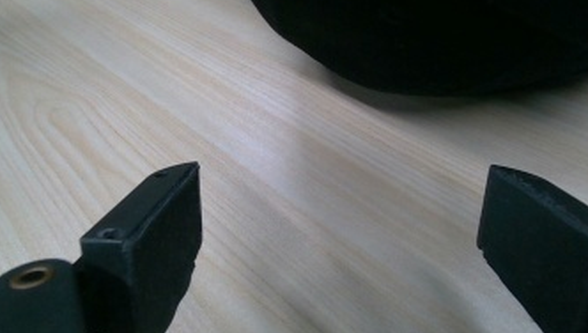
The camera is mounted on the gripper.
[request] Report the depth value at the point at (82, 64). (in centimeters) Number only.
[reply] 21.6
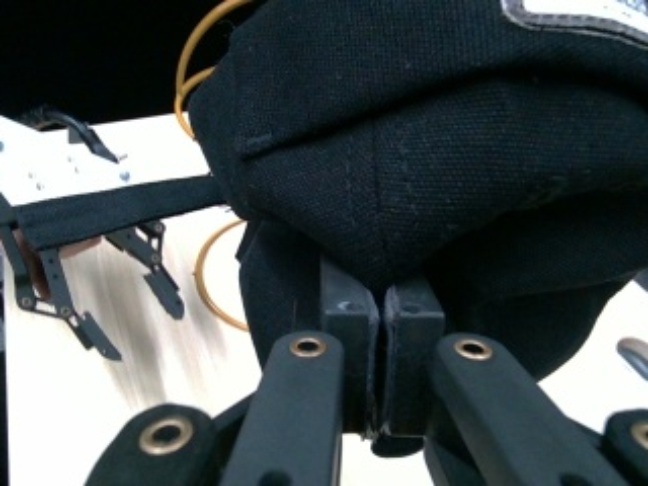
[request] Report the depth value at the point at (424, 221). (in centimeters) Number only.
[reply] 7.5
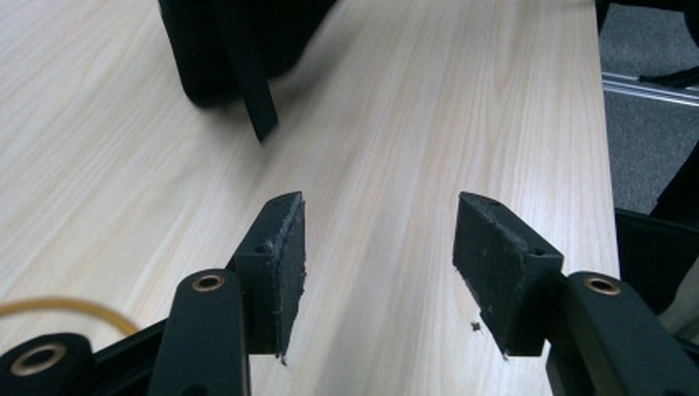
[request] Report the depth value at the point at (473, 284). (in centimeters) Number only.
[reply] 9.4
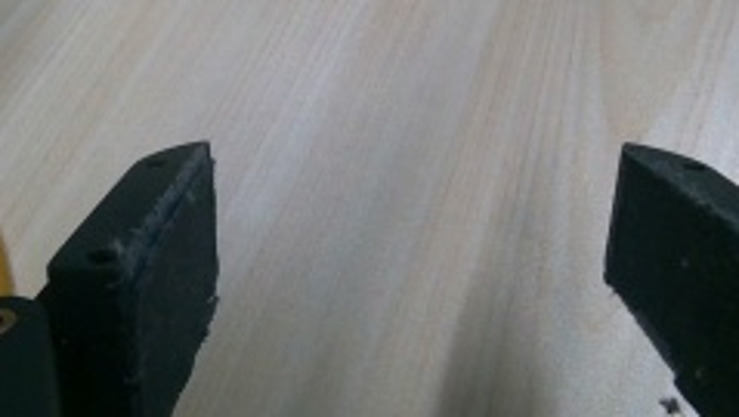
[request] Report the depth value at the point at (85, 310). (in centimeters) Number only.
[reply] 6.8
